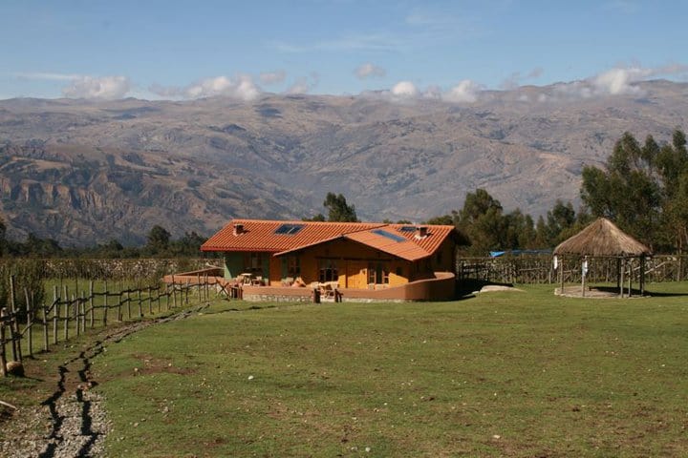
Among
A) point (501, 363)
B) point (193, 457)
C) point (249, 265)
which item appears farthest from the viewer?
point (249, 265)

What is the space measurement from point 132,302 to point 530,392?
30.7m

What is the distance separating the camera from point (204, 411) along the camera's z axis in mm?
18094

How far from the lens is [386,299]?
44.0 m

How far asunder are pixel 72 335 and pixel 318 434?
17.0 meters

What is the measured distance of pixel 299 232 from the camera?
54562 millimetres

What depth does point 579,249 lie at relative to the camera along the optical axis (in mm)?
45312

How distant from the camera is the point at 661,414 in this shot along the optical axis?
58.7 feet

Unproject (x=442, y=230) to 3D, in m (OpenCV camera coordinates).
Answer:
(6.13, 0.09, 54.84)

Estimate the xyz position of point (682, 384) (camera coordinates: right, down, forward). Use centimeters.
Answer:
(797, 366, 2084)

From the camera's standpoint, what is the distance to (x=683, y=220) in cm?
7194

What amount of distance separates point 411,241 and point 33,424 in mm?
36627

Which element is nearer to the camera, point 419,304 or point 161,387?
point 161,387

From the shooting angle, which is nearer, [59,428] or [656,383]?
[59,428]

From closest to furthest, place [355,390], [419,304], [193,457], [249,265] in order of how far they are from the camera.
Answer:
[193,457] → [355,390] → [419,304] → [249,265]

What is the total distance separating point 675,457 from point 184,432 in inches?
344

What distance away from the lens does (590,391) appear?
2016 cm

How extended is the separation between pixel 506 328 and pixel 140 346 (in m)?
12.5

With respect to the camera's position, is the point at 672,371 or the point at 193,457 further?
the point at 672,371

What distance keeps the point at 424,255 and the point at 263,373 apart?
27.8 metres

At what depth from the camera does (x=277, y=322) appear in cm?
3375

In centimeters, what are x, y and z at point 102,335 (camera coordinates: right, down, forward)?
(-837, 369, 3070)

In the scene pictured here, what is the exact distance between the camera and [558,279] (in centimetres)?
6081
